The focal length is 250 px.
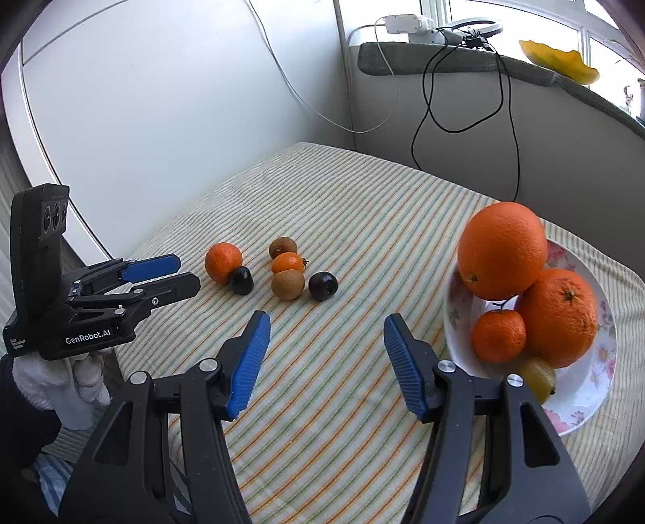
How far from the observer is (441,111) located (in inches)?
15.36

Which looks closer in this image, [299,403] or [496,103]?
[299,403]

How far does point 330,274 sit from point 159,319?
7.10 inches

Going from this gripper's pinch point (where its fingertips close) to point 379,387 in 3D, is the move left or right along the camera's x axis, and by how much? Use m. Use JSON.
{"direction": "right", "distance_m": 0.035}

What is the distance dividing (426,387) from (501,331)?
3.27 inches

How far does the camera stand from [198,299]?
0.222 m

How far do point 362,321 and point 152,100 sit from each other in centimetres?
39.4

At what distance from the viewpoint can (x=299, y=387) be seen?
0.151 metres

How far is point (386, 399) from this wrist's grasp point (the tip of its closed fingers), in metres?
0.068

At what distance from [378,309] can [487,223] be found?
4.09 inches

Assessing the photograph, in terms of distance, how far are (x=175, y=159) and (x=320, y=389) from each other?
1.219 ft

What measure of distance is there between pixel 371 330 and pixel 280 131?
41.6cm

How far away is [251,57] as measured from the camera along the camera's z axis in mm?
316

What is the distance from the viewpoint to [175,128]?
29.4cm

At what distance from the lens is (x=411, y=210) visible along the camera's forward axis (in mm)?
261

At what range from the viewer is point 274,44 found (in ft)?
1.071

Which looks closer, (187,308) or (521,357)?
(521,357)

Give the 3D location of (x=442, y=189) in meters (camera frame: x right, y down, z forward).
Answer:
(0.149, -0.083, 0.281)

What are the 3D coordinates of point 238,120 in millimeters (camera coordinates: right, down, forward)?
(-149, -233, 365)

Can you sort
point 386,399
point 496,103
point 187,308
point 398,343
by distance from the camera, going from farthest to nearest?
1. point 496,103
2. point 187,308
3. point 386,399
4. point 398,343

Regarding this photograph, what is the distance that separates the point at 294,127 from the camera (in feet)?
1.505

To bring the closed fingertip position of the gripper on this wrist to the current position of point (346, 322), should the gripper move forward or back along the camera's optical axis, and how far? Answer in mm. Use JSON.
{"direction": "forward", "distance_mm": 54}

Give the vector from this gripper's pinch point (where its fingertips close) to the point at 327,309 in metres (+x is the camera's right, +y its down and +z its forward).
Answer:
(0.002, 0.006, 0.064)

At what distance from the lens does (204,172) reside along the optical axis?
0.365 m

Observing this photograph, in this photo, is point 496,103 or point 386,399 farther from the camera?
point 496,103

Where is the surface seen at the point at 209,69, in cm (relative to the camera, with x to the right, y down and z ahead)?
(-18.1, -29.3, 27.9)

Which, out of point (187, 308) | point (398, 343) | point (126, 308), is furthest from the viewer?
point (187, 308)
